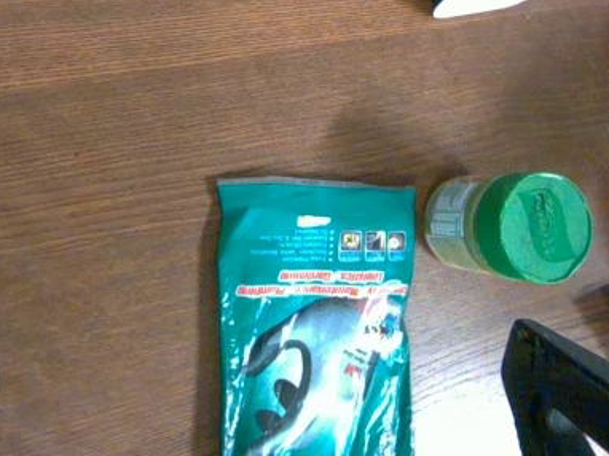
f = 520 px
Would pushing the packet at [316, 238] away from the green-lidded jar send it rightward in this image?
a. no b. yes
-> a.
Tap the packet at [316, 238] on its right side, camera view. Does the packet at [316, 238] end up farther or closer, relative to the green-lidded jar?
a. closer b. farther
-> b.
